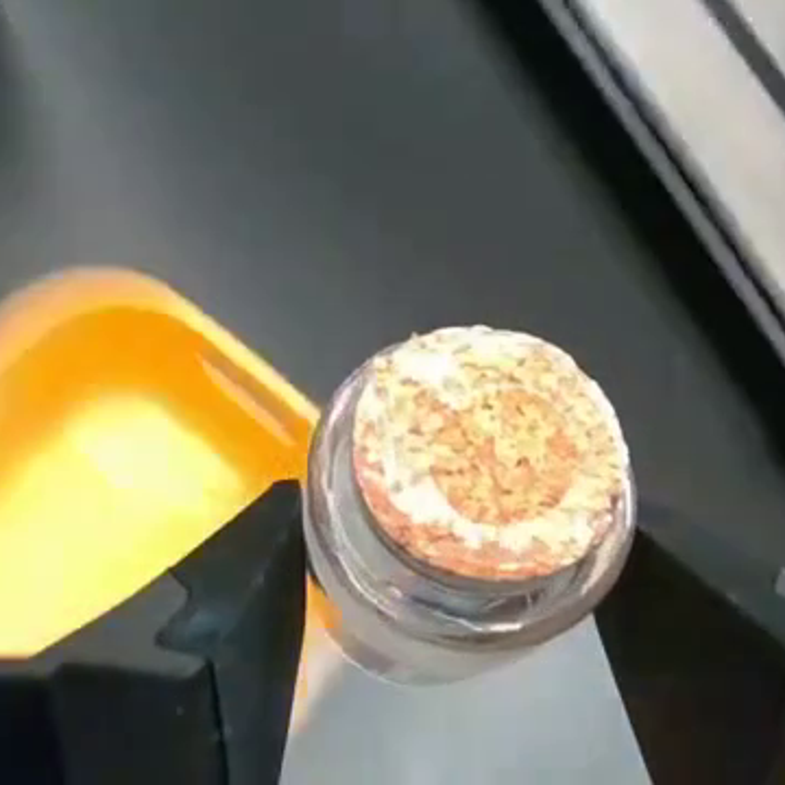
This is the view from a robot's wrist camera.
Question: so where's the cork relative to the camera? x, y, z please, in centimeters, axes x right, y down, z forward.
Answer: (1.3, 0.7, 7.8)

